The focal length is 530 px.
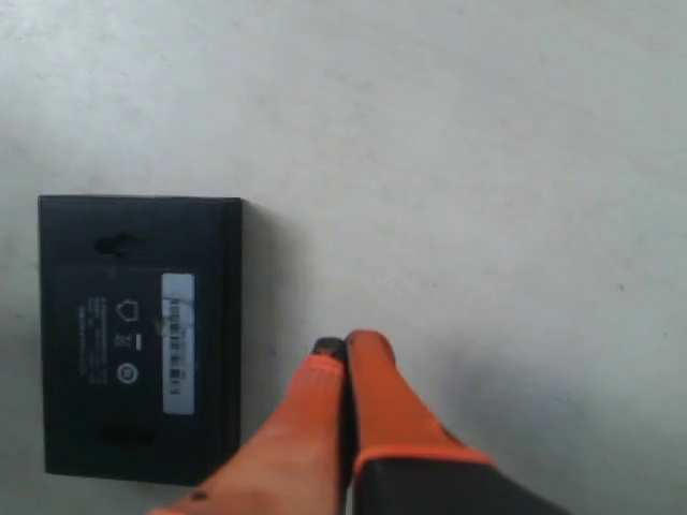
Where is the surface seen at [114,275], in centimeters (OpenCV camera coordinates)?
(-6.5, 1.2, 15.2)

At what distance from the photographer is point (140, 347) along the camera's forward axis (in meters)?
0.152

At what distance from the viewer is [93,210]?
152 millimetres

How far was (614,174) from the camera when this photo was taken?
161 mm

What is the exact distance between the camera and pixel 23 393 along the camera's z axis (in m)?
0.185

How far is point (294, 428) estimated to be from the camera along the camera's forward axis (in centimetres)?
8.0

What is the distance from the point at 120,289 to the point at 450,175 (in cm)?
10.4

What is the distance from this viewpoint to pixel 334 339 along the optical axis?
11.6 centimetres

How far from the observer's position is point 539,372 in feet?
0.549

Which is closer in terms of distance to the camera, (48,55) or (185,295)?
(185,295)

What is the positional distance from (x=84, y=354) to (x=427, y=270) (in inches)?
4.15

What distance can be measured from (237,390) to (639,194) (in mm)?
138

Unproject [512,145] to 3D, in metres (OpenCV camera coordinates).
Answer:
(0.052, -0.027, 0.164)

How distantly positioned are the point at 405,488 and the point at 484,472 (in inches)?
0.43

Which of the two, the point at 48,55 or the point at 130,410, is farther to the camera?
the point at 48,55

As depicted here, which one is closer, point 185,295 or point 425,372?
point 185,295

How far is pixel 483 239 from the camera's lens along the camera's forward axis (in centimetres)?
16.7

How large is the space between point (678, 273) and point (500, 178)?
0.059 m

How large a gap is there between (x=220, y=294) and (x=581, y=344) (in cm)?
11.1

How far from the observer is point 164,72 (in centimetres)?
17.5

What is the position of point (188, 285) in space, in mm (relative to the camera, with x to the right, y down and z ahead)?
(-44, 15, 150)
